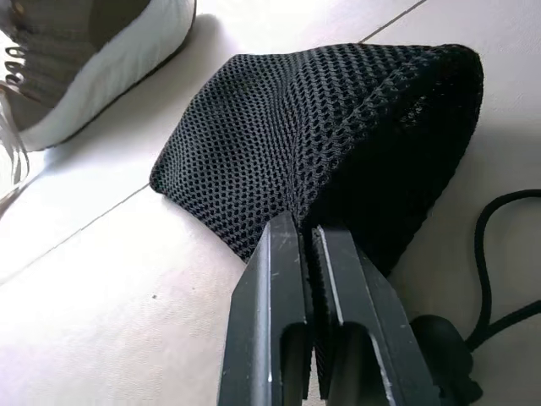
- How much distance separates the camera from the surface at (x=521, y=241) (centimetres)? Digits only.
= 8.6
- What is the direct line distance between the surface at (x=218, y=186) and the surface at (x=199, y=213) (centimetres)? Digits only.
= 1.6
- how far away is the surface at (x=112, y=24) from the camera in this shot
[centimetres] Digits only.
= 23.9
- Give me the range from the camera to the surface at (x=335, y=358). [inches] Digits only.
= 2.5
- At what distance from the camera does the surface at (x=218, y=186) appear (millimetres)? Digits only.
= 140
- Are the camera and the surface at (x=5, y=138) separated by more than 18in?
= nope
